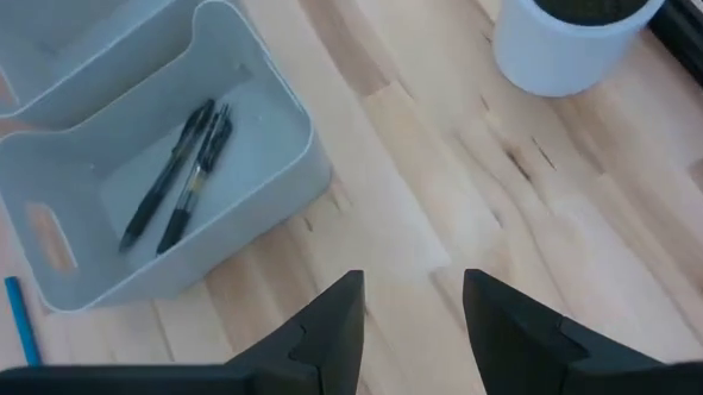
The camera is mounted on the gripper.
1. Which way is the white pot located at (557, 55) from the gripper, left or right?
right
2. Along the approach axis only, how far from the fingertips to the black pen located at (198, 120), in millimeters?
231 millimeters
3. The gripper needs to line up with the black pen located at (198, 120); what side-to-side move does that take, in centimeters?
left by 15.9 centimeters
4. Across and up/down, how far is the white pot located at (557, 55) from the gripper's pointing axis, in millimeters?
right by 109 millimeters, up by 67 millimeters
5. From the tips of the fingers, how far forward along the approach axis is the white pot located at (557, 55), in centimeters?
18.0 centimeters
